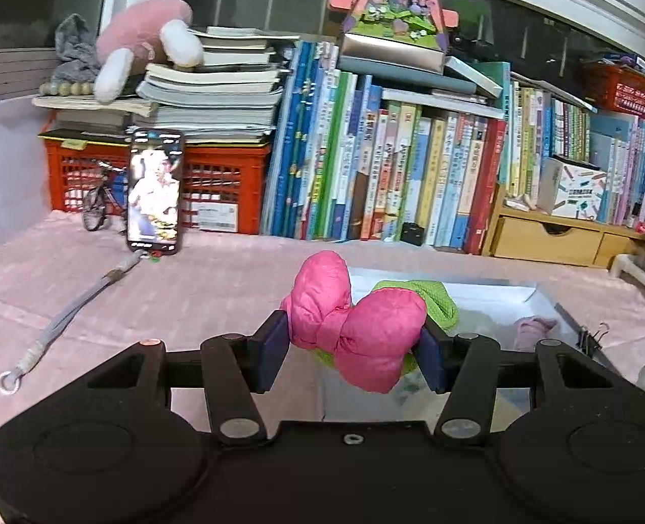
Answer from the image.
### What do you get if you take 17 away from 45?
28

### The white tray @ (507, 290) — depth?
approx. 44.6 centimetres

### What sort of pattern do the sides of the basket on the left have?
A grid of small openings

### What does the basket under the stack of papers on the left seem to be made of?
Plastic

### How far off is the point at (306, 208) from whoever took this picture?
approx. 56.2 centimetres

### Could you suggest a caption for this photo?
A black gripper holds a puffy pink bow over a cloth-covered table lined with books.

